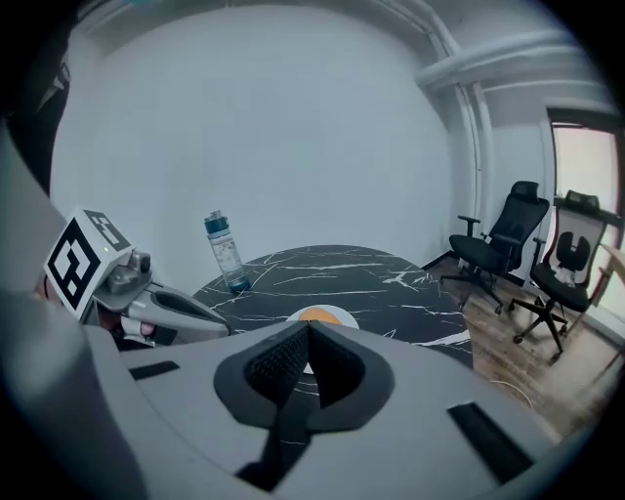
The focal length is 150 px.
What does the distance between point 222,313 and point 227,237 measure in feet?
0.73

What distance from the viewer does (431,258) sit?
1.40 meters

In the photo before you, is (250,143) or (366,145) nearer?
(250,143)

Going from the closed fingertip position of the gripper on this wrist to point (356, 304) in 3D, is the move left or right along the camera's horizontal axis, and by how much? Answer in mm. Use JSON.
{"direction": "right", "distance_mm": 110}

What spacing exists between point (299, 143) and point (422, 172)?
1083 millimetres

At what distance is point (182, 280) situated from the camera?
2.190ft

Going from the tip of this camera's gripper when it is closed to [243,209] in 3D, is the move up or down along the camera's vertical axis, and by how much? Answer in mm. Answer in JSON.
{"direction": "up", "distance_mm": 254}

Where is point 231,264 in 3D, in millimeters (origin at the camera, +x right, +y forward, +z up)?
(-255, 430, -50)

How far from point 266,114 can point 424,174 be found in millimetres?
1310

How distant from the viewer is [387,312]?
282 millimetres

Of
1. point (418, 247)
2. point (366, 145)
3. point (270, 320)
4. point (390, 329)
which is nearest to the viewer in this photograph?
point (390, 329)

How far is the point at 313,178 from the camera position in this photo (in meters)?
0.78

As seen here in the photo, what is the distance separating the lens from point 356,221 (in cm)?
94.1

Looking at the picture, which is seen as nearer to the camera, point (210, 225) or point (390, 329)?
point (390, 329)

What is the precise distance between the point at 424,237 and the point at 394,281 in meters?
1.26

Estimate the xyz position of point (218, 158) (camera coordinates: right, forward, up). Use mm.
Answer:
(-468, 589, 445)

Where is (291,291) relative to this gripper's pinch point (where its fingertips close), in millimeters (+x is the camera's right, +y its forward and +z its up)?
(-54, 307, -71)

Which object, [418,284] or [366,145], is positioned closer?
[418,284]

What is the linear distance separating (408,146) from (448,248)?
1.42 metres

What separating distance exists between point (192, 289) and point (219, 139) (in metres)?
0.83

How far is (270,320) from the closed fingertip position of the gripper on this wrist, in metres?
0.26

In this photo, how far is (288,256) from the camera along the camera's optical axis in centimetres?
66.6

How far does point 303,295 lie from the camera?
1.271 feet

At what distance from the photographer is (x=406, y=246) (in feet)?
3.90

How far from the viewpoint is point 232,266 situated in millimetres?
433

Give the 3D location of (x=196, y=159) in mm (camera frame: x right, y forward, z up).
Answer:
(-575, 552, 441)

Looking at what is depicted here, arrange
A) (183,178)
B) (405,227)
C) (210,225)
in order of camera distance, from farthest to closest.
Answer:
(405,227), (183,178), (210,225)
